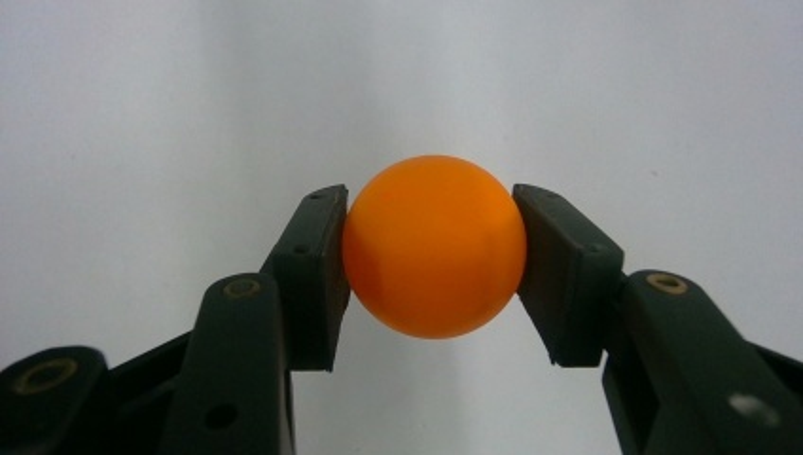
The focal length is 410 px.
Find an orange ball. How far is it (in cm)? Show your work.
Location: (432, 230)
Endpoints: (343, 247), (525, 247)
Apparent size = 525 - 343 = 182 px
Physical size ≈ 3.9 cm
Depth = focal length * physical size / apparent size = 410 * 3.9 / 182 = 8.8 cm
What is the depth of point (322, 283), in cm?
7.5
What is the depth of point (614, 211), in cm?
19.3
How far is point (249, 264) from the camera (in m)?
0.206
